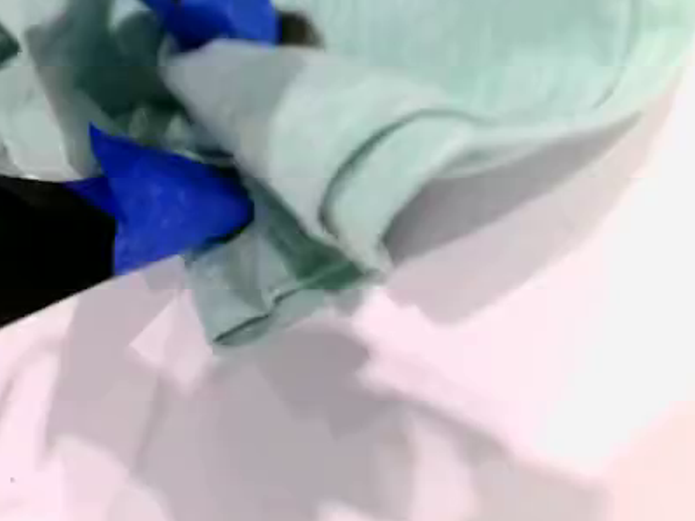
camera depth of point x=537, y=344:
97mm.
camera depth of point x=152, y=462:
125mm.
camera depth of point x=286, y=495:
110mm.
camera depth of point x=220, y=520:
116mm.
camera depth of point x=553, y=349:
96mm.
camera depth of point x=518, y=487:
96mm.
